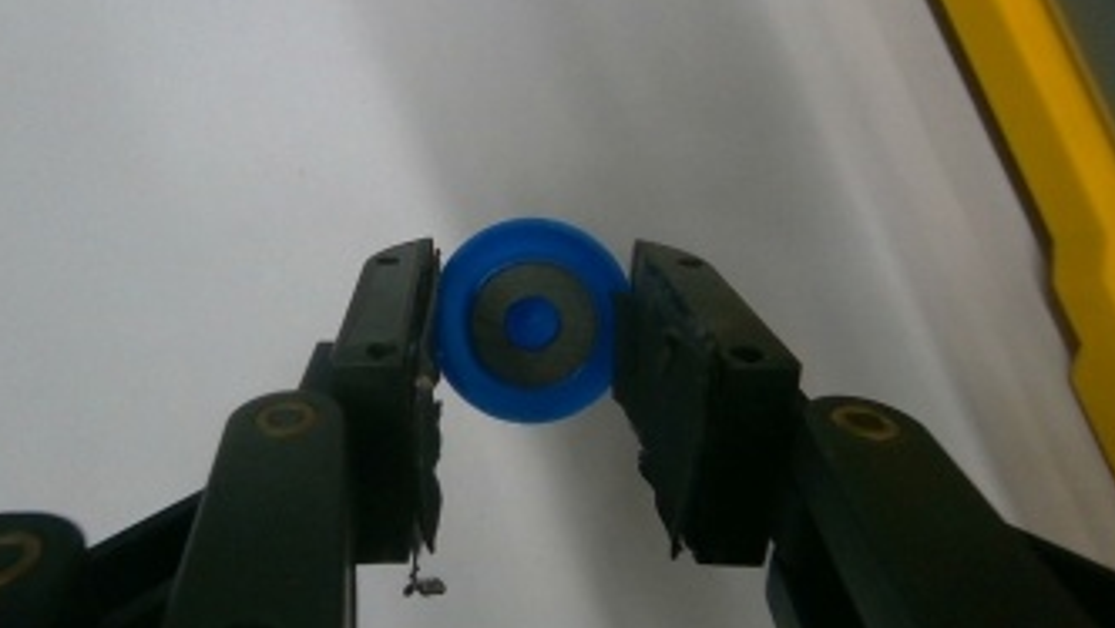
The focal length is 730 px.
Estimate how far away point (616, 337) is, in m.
0.088
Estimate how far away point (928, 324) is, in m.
0.182
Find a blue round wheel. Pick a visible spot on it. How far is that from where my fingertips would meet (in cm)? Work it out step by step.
Where the fingertips would meet: at (516, 307), depth ≈ 11.2 cm
Blue round wheel: at (532, 277), depth ≈ 8.5 cm
Ahead = object depth - fingertip depth = 8.5 - 11.2 = -2.7 cm
Right of the fingertips ≈ 0.0 cm
Down from the fingertips ≈ -0.5 cm
Total distance = √(ahead² + right² + down²) = √((-2.7)² + 0.0² + (-0.5)²) = 2.7 cm
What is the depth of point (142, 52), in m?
0.188
